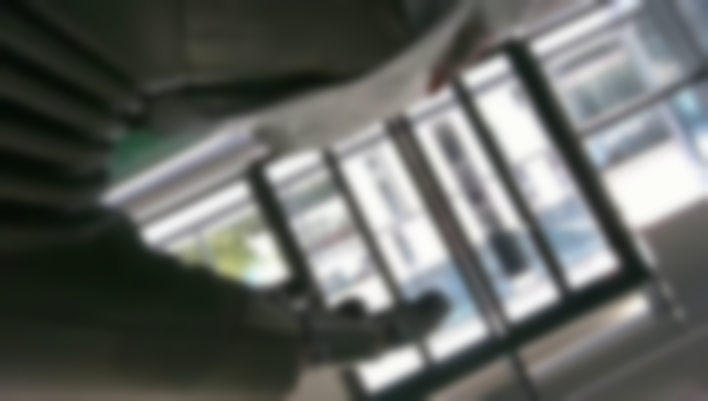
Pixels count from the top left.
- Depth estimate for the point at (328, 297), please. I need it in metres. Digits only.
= 3.10
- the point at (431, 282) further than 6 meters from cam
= no
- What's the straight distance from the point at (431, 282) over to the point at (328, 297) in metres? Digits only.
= 0.90
